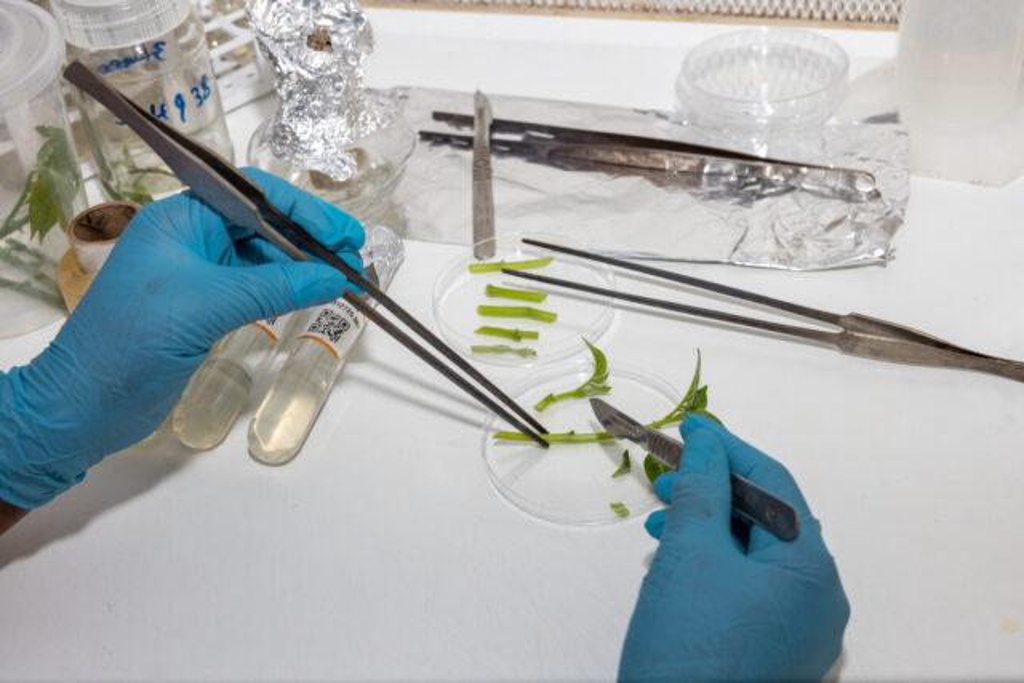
- more distant: pixel <794, 567> or pixel <880, 405>: pixel <880, 405>
- more distant: the long metal forceps at pixel <285, 234> or pixel <525, 8>: pixel <525, 8>
- the petri dish at pixel <578, 463> depth value: 0.580 m
- the stainless steel scalpel at pixel <672, 458> depth value: 0.531 m
